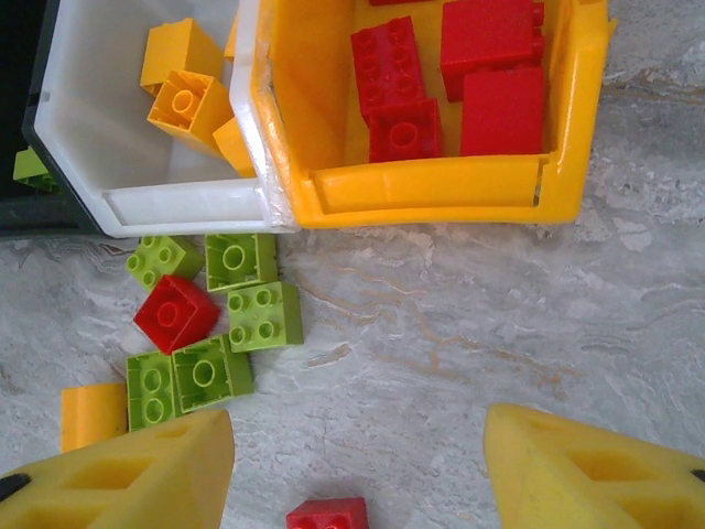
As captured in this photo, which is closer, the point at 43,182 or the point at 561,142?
the point at 561,142

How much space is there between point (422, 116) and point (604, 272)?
0.348ft

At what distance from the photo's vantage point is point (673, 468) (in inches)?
2.48

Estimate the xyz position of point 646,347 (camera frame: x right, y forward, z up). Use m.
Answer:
(0.119, 0.174, -0.034)

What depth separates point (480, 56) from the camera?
0.183 metres

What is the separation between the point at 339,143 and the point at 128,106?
0.417 feet

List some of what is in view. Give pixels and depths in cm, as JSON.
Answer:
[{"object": "lone red brick", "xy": [327, 514], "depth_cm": 18.3}, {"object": "loose legos", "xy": [174, 314], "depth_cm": 22.8}, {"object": "orange bin", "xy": [430, 187], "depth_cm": 17.5}]

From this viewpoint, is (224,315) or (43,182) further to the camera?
(43,182)

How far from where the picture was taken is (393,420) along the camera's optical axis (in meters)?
0.202

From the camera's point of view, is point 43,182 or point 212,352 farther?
point 43,182

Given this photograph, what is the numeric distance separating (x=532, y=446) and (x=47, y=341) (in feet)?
1.045

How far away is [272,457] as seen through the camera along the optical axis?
0.218 meters

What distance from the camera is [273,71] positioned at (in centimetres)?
16.3

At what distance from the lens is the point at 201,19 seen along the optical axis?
0.288 metres

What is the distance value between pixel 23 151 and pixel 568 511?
1.129 ft

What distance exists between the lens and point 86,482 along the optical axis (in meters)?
0.068

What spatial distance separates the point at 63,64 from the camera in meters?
0.209

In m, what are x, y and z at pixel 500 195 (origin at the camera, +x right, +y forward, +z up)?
(0.058, 0.169, 0.027)
